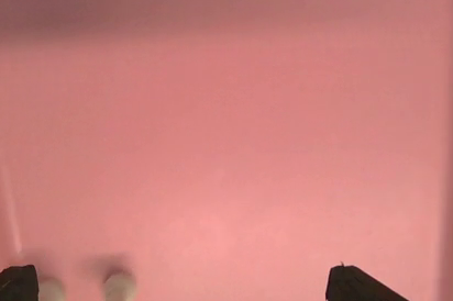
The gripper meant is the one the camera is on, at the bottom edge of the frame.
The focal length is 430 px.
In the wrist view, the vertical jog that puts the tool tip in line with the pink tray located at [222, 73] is 2 centimetres up.
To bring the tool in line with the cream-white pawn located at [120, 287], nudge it left.
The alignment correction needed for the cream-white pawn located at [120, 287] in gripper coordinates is 3 centimetres left and 8 centimetres down.
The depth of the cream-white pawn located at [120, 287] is 21 centimetres.
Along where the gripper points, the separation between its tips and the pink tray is 11 centimetres.
